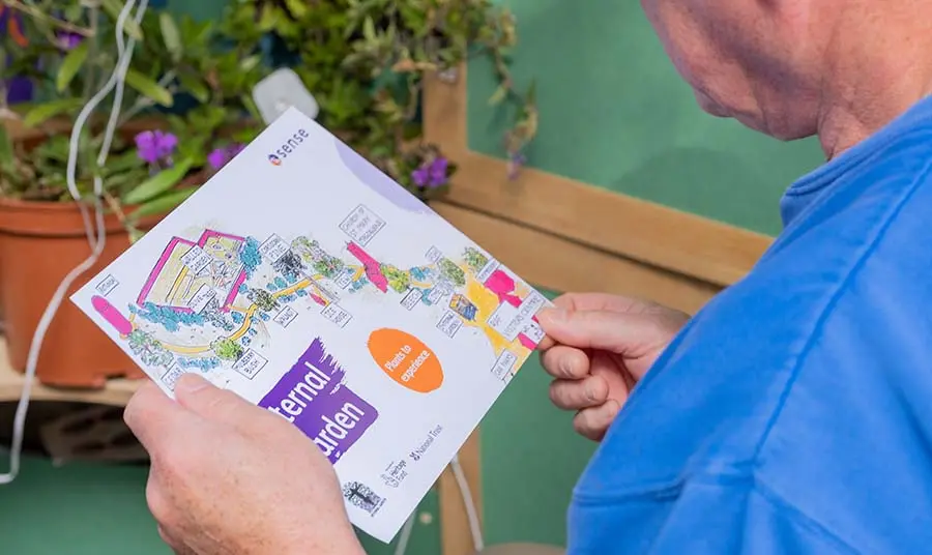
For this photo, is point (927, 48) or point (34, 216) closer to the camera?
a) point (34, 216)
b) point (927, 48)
b)
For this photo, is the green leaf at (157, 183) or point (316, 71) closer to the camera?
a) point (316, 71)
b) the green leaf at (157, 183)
b)
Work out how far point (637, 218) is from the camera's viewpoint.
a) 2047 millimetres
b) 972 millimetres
b)
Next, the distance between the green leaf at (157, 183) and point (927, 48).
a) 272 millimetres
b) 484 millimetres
b)
